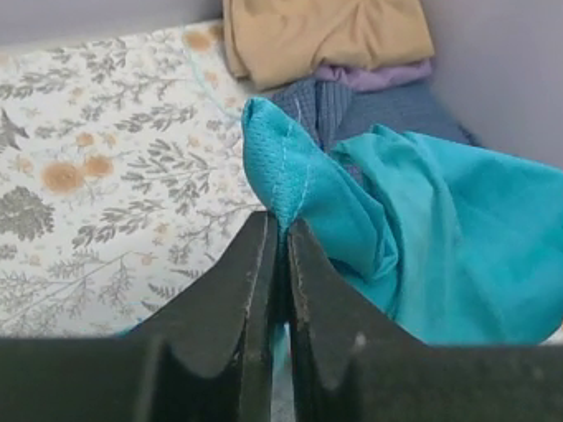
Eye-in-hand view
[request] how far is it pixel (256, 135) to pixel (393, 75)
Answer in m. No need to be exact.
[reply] About 0.76 m
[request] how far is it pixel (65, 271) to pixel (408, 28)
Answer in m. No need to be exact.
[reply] About 0.55 m
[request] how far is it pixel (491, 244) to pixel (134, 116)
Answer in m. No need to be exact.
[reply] About 0.48 m
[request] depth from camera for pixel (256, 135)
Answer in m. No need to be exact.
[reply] About 0.16 m
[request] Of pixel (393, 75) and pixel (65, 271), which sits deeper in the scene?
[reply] Pixel (393, 75)
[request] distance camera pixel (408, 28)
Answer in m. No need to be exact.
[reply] About 0.88 m
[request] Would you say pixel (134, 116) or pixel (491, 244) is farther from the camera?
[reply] Pixel (134, 116)
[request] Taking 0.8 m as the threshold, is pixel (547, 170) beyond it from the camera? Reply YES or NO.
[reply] NO
